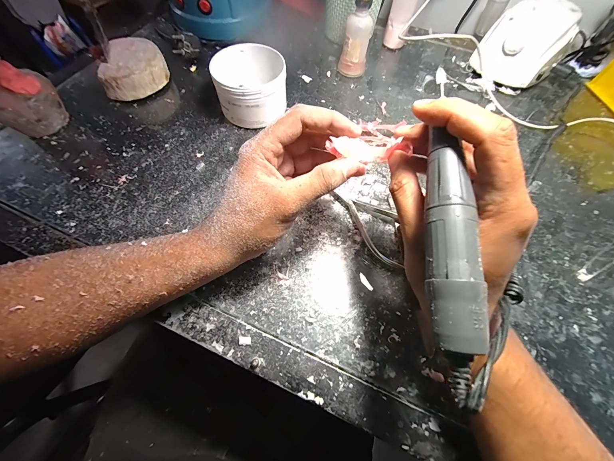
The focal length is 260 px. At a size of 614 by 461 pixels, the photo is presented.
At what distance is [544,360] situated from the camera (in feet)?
0.773

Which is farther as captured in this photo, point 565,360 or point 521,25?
point 521,25

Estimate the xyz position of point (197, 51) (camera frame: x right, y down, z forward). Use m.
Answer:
(-0.174, -0.284, 0.411)

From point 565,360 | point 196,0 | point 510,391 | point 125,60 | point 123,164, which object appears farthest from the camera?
point 196,0

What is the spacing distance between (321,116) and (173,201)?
0.202 m

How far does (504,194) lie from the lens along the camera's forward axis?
0.134 m

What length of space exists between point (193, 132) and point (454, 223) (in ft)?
1.111

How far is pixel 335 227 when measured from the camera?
28.8 cm

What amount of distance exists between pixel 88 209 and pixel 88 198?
0.015 meters

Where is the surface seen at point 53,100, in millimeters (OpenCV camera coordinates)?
(-319, -164, 325)

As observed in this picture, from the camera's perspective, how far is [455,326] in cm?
12.4

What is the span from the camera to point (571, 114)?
391mm

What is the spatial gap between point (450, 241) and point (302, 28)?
0.515m

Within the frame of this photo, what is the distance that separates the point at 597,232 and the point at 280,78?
416 mm

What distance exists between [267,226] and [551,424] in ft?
0.684

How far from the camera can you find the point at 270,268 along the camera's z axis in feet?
0.864

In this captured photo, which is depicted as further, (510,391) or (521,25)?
(521,25)

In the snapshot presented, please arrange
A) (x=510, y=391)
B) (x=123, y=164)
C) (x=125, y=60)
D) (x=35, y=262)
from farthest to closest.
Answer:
1. (x=125, y=60)
2. (x=123, y=164)
3. (x=35, y=262)
4. (x=510, y=391)

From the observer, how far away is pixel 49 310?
187 millimetres

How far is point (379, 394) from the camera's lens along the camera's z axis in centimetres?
21.9

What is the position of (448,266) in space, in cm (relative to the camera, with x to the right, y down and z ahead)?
(7.2, 1.8, 13.1)

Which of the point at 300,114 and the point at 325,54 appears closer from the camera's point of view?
the point at 300,114

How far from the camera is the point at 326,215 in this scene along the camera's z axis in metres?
0.295
